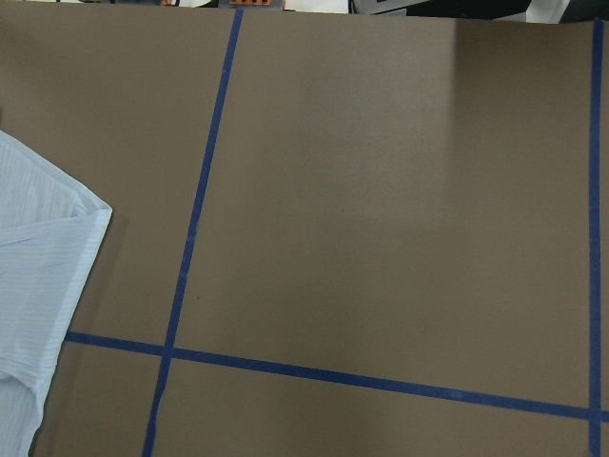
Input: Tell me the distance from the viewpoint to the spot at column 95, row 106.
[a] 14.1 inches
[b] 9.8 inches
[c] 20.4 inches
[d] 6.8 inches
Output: [c] 20.4 inches
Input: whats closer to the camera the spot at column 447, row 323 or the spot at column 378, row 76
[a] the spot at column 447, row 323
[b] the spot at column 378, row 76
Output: [a] the spot at column 447, row 323
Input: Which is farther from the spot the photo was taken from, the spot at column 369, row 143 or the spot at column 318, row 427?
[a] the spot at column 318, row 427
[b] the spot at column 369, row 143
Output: [b] the spot at column 369, row 143
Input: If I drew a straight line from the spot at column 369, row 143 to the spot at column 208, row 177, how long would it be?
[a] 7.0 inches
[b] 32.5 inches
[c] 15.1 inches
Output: [a] 7.0 inches
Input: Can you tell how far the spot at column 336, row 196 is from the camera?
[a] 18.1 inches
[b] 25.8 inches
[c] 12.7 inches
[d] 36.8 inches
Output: [a] 18.1 inches
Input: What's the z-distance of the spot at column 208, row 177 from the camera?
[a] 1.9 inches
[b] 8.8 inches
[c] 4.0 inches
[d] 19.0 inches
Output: [d] 19.0 inches
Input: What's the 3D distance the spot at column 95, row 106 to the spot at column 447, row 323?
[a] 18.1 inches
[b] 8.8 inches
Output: [a] 18.1 inches
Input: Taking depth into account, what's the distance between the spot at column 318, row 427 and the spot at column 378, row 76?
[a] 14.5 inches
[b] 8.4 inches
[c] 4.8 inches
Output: [a] 14.5 inches
